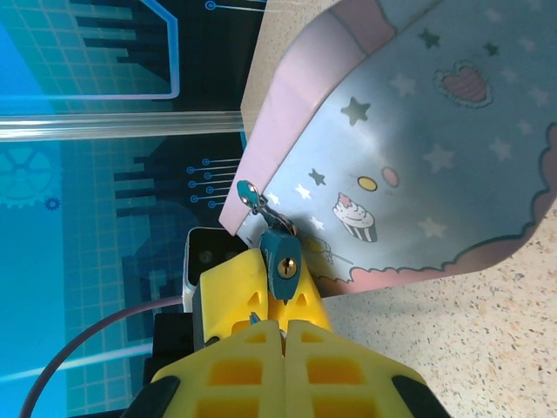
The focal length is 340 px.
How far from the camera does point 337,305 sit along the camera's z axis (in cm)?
41.2

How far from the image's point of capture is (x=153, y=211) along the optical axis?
0.767 metres

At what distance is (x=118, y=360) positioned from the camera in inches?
26.08

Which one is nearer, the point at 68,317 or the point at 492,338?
the point at 492,338

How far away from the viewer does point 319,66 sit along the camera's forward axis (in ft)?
0.266

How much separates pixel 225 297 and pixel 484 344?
173 millimetres

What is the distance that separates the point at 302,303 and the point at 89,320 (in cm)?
68.1

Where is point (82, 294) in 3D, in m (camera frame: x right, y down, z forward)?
(-0.399, 0.166, 0.682)

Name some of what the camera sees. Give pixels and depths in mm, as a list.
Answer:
- padlock [283,259]: 129 mm

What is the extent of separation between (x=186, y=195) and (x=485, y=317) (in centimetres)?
69.0

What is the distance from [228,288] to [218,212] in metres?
0.676

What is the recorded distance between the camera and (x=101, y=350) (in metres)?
0.661

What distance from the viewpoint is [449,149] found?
3.06 inches

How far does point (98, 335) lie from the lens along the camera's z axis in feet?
2.188

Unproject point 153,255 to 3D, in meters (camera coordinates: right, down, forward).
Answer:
(-0.274, 0.094, 0.739)

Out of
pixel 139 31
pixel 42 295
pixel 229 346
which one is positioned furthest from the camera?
pixel 42 295

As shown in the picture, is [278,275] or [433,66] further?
[278,275]

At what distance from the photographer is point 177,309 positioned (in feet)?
2.360
